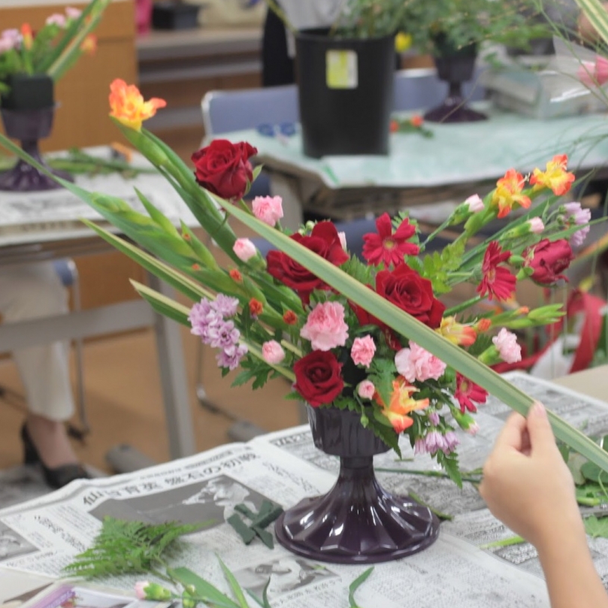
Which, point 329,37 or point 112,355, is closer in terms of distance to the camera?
point 329,37

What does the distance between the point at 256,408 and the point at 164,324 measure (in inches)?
32.9

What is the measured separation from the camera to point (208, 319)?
90 cm

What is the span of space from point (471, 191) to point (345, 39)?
449mm

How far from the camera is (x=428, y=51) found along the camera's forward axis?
8.99 ft

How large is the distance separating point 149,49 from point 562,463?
3.54 m

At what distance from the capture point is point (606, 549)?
99cm

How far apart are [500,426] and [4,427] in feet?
6.54

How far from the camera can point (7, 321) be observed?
2.45 metres

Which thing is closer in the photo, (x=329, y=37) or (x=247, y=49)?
(x=329, y=37)

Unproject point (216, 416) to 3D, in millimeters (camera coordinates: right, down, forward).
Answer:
(-245, 317, 2990)

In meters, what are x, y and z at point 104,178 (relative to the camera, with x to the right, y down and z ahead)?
(-0.43, -0.27, 2.30)

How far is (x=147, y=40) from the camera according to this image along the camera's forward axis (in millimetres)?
4205

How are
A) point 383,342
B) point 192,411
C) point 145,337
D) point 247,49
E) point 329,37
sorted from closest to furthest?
point 383,342 → point 329,37 → point 192,411 → point 145,337 → point 247,49

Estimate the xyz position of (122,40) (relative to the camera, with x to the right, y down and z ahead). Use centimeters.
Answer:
(-60, -87, 354)

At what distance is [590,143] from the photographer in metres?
2.37

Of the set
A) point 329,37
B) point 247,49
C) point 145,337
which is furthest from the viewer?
point 247,49

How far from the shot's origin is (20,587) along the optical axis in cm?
93

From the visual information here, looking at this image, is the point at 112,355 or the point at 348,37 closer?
the point at 348,37

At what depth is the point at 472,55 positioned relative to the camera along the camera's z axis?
109 inches

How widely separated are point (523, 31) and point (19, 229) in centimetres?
116

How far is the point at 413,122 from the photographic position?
2710 millimetres

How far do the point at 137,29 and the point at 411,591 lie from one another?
3.87 m
